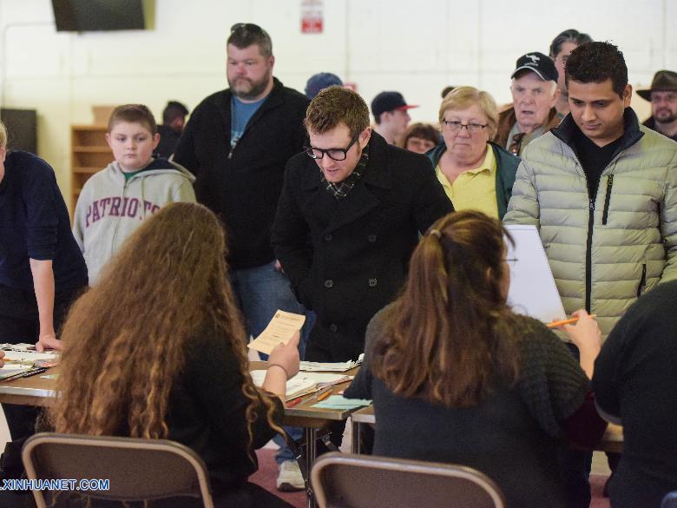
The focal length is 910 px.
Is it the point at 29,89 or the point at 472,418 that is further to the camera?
the point at 29,89

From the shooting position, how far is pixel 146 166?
3769 millimetres

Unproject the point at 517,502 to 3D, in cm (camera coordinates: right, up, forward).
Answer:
(35, -48, 177)

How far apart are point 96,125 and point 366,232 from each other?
8.91 meters

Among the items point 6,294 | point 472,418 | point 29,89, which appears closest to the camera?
point 472,418

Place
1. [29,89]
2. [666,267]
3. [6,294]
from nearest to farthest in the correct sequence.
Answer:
[666,267]
[6,294]
[29,89]

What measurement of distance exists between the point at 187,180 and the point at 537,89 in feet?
4.88

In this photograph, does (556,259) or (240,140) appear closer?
(556,259)

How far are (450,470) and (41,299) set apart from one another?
1904 mm

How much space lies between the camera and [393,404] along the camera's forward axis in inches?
71.0

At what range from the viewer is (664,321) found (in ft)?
5.61

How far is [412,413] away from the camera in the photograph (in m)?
1.78

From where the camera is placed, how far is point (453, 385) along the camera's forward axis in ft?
5.60

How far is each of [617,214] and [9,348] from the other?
1.96m

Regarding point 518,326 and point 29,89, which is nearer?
point 518,326

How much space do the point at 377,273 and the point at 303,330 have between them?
0.93 m

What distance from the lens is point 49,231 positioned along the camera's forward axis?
311 centimetres

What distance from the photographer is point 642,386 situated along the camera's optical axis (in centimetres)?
175

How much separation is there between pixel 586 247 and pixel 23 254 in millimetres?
1916

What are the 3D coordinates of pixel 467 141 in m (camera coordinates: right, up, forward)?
(0.46, 0.40, 3.25)

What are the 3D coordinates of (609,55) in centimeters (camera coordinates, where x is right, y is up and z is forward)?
(79, 58, 266)

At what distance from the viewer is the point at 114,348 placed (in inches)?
74.2

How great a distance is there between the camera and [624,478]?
6.04ft
